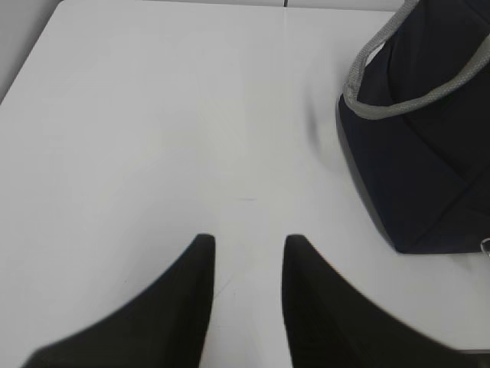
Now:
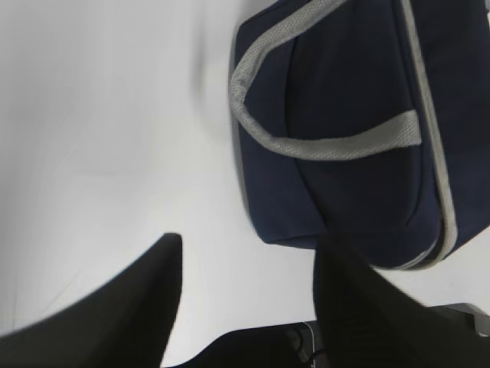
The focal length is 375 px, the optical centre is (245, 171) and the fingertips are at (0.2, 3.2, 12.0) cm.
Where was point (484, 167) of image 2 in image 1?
out of view
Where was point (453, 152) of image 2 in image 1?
out of view
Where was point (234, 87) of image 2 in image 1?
[346, 90]
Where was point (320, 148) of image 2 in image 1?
[431, 92]
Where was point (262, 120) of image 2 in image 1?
[373, 103]
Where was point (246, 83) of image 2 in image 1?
[355, 87]
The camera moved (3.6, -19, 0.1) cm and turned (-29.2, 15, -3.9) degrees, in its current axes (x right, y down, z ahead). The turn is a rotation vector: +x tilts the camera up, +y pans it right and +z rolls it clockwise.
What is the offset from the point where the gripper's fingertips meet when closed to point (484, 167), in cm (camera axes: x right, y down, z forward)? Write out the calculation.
Match in image 1: out of view, so can't triangulate
Estimated depth ≈ 30.0 cm
Right of the camera ≈ 18.9 cm
Down from the camera ≈ -0.3 cm
From the fingertips = (right, down, depth) − fingertips = (18.9, -0.3, 30.0) − (0.2, 3.2, 12.0) = (18.7, -3.5, 18.0) cm
Between the fingers? no
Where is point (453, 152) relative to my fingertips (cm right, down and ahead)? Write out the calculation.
Match in image 1: out of view, so can't triangulate
Estimated depth ≈ 30.4 cm
Right of the camera ≈ 16.7 cm
Down from the camera ≈ -1.5 cm
From the fingertips = (right, down, depth) − fingertips = (16.7, -1.5, 30.4) − (0.2, 3.2, 12.0) = (16.5, -4.7, 18.4) cm
Between the fingers? no
